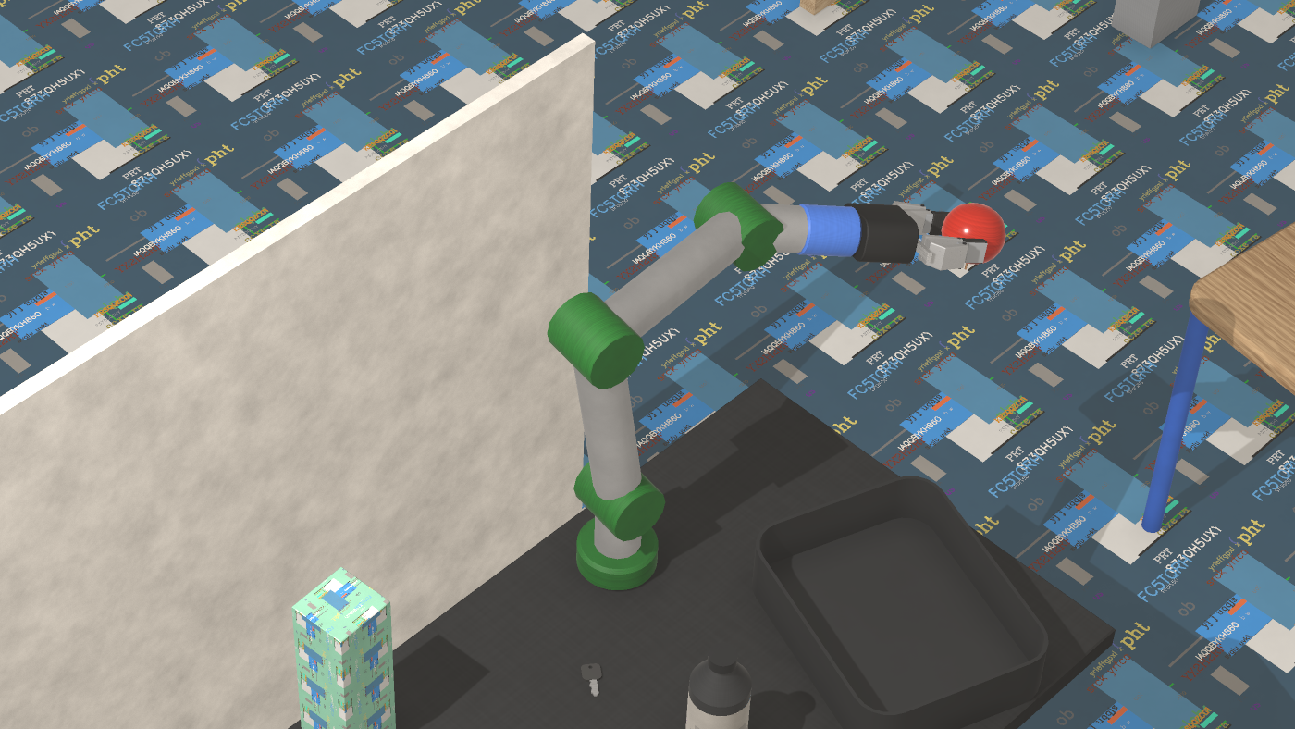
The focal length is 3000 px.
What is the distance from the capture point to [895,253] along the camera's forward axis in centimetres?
328.2

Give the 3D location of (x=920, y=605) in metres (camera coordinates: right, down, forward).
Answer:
(0.297, 0.262, 3.268)

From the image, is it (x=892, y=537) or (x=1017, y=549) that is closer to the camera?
(x=892, y=537)

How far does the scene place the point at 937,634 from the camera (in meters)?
3.241

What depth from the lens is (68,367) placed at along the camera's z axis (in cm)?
302.9

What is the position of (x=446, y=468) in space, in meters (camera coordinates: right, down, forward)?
(-0.246, 0.127, 3.675)

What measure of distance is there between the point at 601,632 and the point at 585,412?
282mm

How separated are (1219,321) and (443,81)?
150.7 cm

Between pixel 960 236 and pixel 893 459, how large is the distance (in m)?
1.060

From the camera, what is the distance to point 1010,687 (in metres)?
3.147

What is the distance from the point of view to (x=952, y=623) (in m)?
3.251

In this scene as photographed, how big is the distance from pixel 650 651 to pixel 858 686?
225 millimetres

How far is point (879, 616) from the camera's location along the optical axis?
10.678 feet

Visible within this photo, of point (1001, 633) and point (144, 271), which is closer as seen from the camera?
point (1001, 633)

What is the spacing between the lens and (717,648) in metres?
3.032

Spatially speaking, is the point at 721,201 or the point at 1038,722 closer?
the point at 721,201

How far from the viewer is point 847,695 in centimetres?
310.9

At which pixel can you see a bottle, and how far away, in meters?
(719, 691), 3.032 meters
